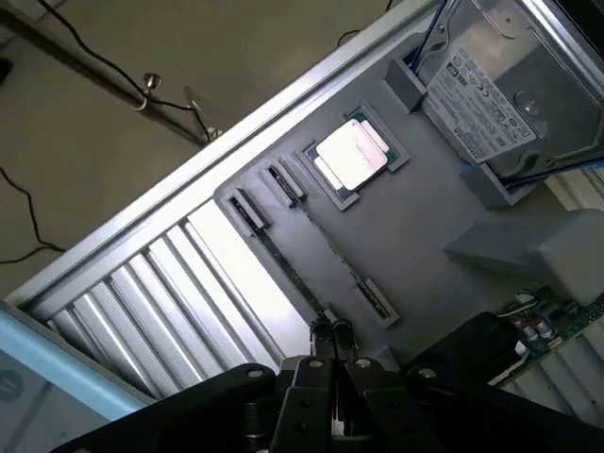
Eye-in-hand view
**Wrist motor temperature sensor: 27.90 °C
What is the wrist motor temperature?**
27.90 °C

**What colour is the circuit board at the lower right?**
The circuit board is green.

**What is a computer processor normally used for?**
It carries out the instructions of computer programs.

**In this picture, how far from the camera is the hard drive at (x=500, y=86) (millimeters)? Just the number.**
181

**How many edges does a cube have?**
A cube has twelve edges.

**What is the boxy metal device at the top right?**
A hard drive

